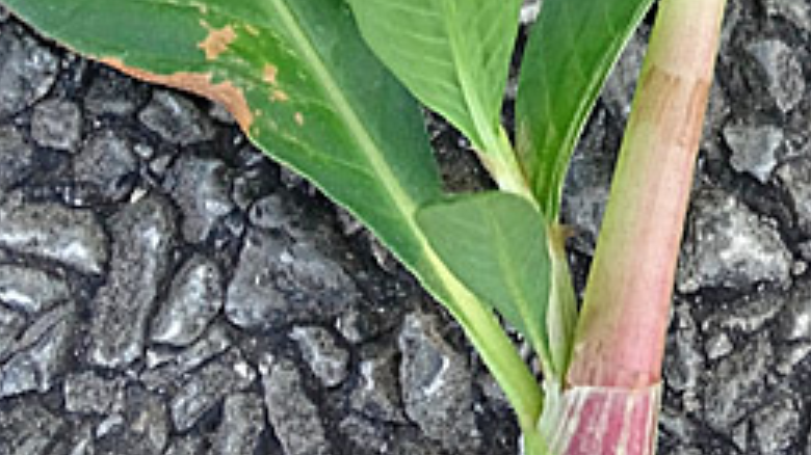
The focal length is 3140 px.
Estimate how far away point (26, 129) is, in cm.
24.7
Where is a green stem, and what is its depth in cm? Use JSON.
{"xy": [681, 70], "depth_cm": 22.8}
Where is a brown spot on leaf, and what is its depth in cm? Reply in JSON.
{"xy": [198, 88], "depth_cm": 23.6}
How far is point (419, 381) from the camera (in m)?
0.244
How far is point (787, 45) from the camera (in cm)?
24.9
